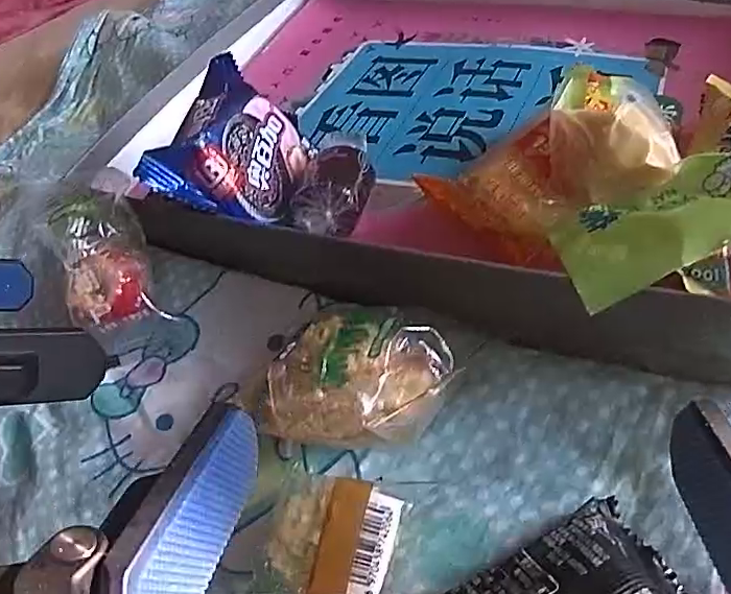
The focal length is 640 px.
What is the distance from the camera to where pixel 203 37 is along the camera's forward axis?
1.315 ft

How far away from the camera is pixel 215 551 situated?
3.98 inches

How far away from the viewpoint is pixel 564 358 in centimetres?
19.1

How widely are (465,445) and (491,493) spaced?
17 mm

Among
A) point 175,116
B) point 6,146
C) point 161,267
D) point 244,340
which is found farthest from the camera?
point 6,146

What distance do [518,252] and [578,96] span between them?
0.055 m

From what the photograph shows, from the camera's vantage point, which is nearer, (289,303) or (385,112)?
(289,303)

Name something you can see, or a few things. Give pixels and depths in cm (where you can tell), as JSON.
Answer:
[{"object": "green pack", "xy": [668, 223], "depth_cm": 15.6}, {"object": "small pack", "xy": [334, 537], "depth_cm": 15.7}, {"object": "yellow pastry pack", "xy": [355, 375], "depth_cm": 17.1}, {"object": "clear cake pack", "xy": [104, 265]}, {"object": "blue Oreo pack", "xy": [245, 156], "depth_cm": 22.9}, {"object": "shallow dark box", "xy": [475, 286], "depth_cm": 18.4}]

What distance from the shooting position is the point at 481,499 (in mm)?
175

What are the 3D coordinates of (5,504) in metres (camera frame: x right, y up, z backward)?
(-0.140, -0.081, -0.209)

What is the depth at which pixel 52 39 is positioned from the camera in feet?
1.745

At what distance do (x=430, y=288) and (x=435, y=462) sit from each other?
0.052 m

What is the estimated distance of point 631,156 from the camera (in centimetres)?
17.3

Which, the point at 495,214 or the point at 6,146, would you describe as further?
the point at 6,146

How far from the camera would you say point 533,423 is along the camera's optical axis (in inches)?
7.25

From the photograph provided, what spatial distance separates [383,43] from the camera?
0.340 meters

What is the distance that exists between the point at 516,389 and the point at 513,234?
1.90 inches

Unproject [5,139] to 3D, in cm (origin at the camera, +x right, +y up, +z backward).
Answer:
(-26.4, 10.5, -40.1)
